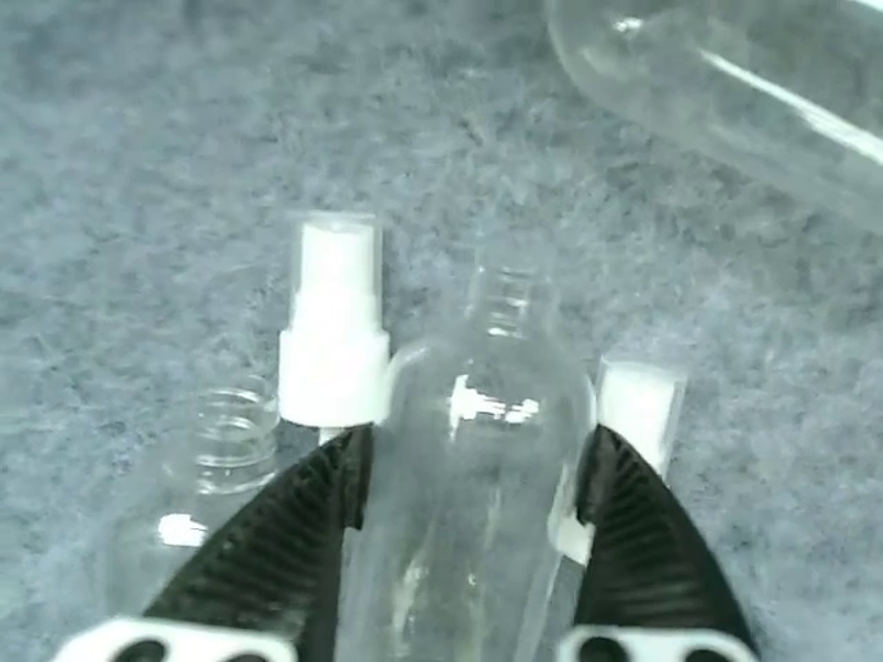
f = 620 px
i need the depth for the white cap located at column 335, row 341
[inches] Roughly 4.8 in.
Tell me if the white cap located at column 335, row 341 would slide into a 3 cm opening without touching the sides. Yes.
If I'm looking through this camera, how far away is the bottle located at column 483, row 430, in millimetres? Roughly 126 mm.
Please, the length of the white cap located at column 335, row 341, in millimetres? Roughly 45 mm.
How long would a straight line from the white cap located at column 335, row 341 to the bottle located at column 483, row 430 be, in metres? Roughly 0.035 m.
